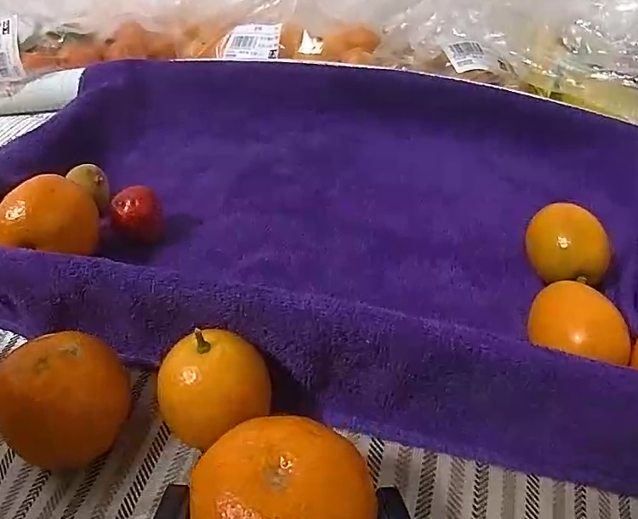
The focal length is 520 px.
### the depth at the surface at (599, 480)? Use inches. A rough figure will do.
5 in.

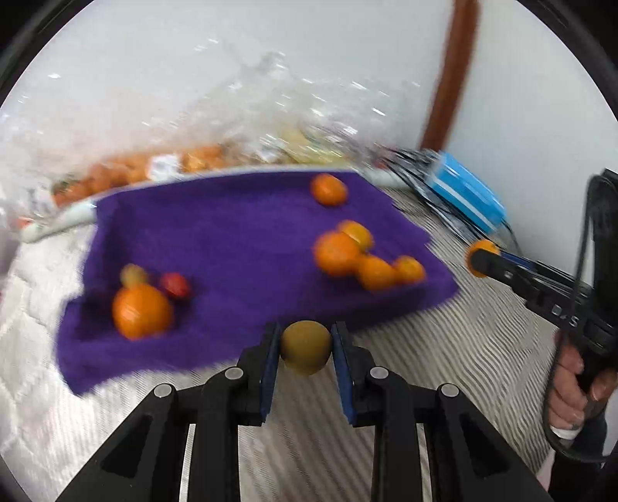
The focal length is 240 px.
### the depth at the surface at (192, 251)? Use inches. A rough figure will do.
9 in.

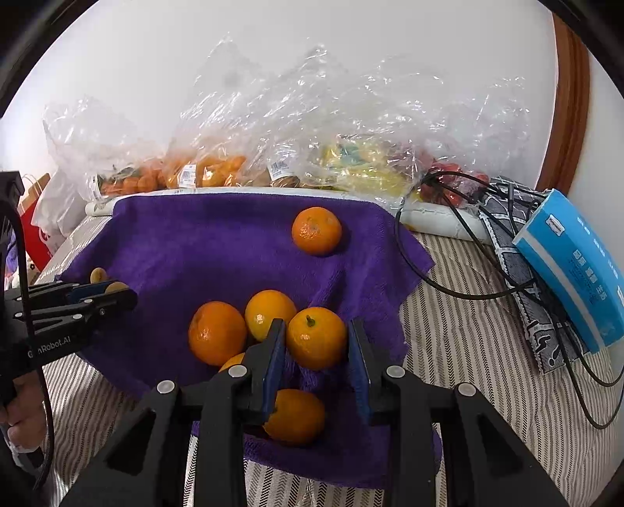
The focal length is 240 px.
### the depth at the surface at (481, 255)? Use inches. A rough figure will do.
8 in.

